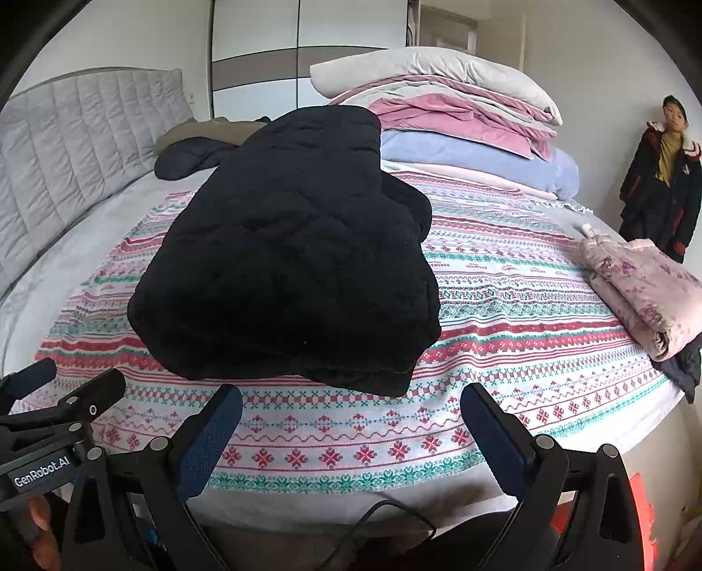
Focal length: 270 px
1. Depth of the pillow at 448,114 minus depth of pixel 387,484, in inches?
19.5 inches
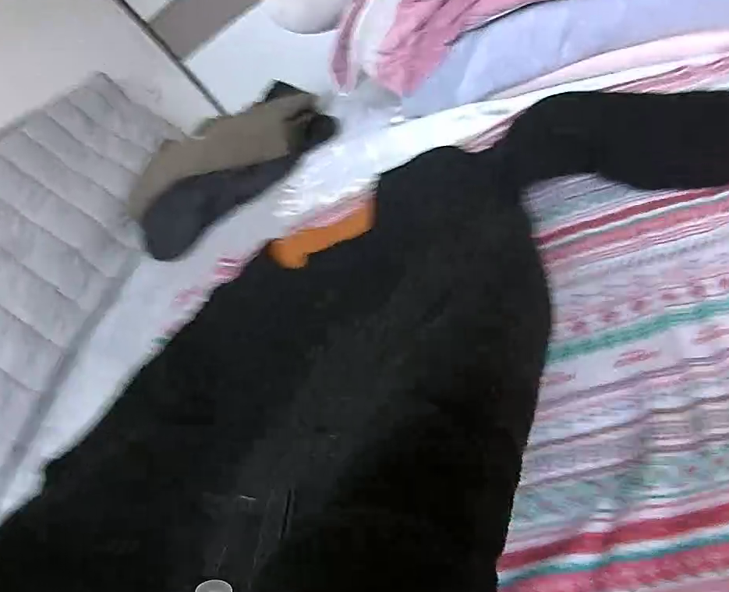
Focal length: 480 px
2. Depth of pixel 208,96 minus depth of pixel 398,121, in inches?
59.3 inches
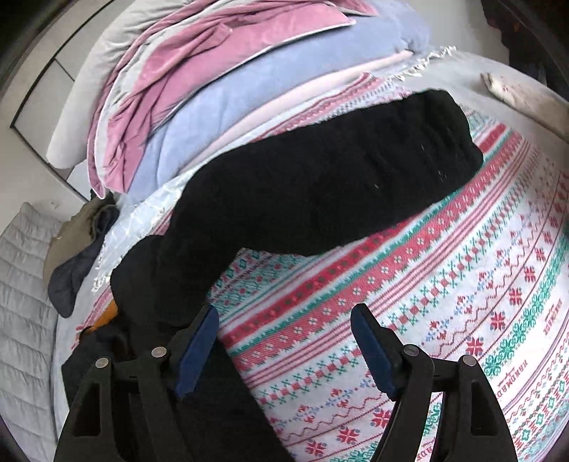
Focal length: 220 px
3. Depth of pixel 281,155 minus depth of the blanket at 462,302, in inches?
3.4 inches
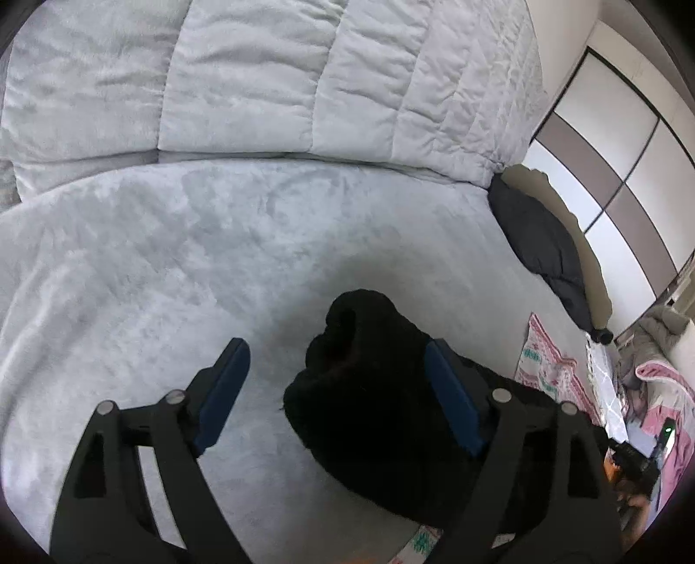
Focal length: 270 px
4. Depth of the quilted grey headboard at 269,78 minus depth of pixel 147,293, in inches?
1.2 inches
